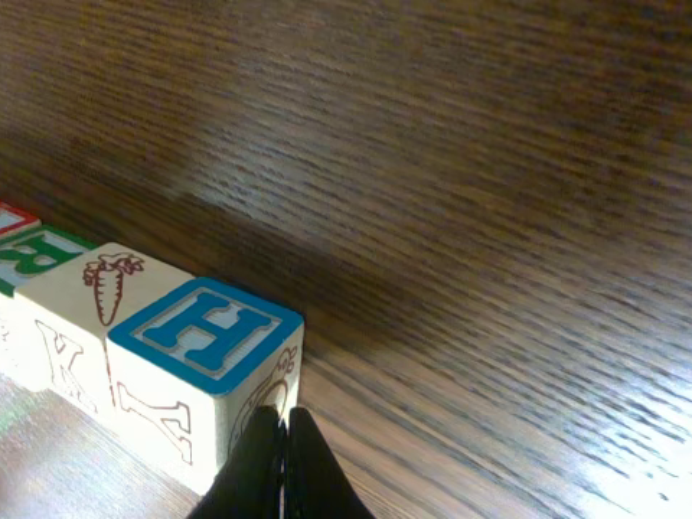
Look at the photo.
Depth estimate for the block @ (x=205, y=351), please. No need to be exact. 9 cm.
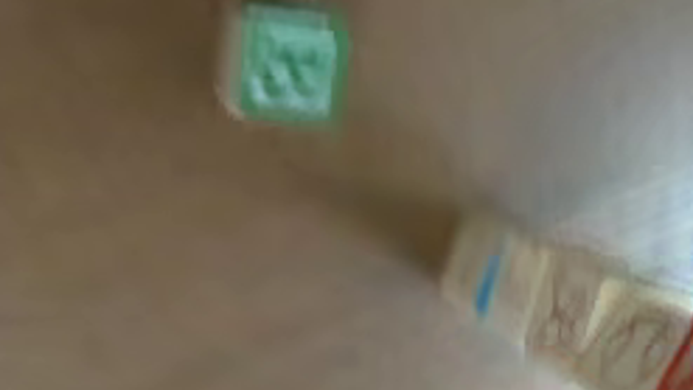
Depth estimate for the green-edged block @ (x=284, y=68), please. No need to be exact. 25 cm.
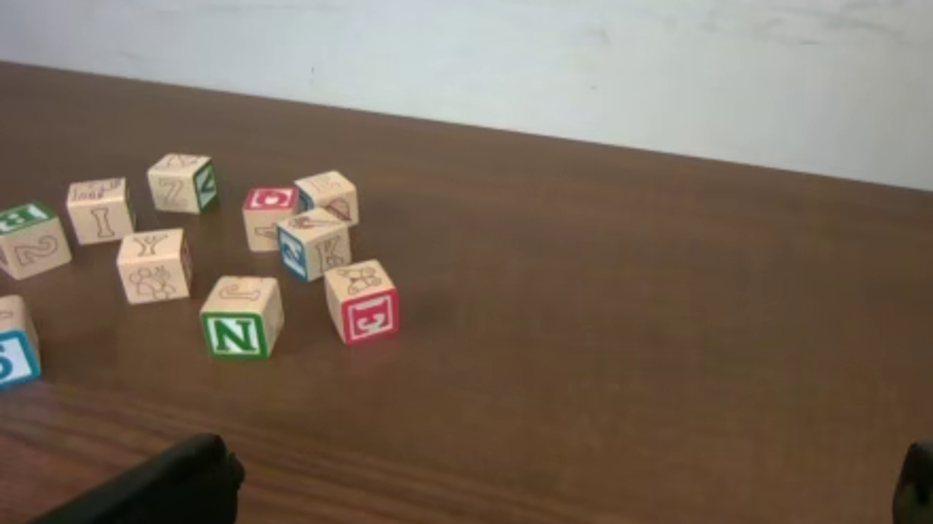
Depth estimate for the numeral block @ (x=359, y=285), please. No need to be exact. 36 cm.
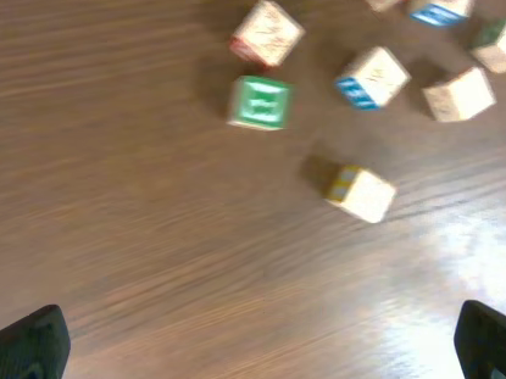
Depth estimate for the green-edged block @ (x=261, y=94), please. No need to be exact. 25 cm.
